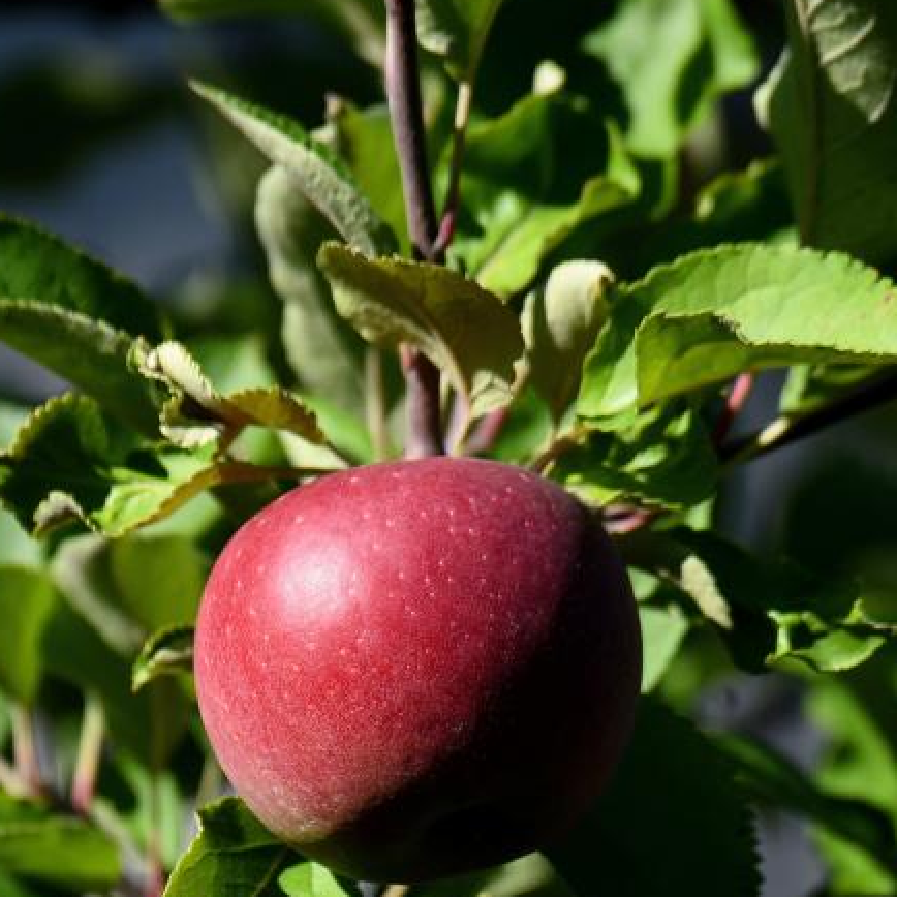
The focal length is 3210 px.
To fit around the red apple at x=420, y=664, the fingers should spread 66 mm.
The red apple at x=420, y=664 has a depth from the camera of 473 mm.
